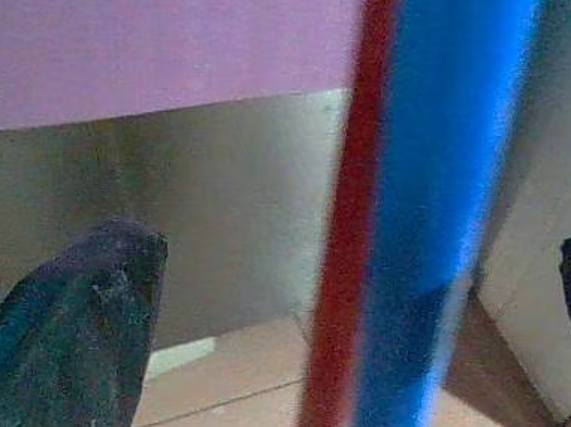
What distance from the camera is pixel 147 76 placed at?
500 millimetres

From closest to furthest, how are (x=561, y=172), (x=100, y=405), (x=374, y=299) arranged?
(x=100, y=405)
(x=374, y=299)
(x=561, y=172)

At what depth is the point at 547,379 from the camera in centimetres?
84.8

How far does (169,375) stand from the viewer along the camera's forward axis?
0.879 meters

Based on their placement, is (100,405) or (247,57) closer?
(100,405)

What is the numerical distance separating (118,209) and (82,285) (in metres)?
0.552

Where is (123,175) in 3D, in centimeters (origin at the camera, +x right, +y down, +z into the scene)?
(-15.1, -3.6, 57.7)

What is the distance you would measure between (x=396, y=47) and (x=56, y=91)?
45.3 centimetres

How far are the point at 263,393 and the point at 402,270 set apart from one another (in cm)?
80.9

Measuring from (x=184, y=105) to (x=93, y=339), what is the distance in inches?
18.67

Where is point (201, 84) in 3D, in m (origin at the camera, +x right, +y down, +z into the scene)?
(-0.071, -0.110, 0.521)

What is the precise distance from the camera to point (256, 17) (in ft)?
1.614

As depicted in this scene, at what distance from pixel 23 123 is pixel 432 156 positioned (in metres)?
0.474

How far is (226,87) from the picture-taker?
53.3cm

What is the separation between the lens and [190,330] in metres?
0.810

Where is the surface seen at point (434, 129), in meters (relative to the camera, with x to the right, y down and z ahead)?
(0.020, -0.012, 0.082)

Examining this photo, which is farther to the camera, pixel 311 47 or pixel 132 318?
pixel 311 47

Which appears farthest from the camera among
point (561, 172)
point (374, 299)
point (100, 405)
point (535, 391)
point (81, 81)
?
point (535, 391)

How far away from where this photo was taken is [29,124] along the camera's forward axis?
1.630ft

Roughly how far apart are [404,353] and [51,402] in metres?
0.063

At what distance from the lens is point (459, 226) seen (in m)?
0.092

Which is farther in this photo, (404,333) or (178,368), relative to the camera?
(178,368)

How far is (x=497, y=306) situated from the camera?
940 mm
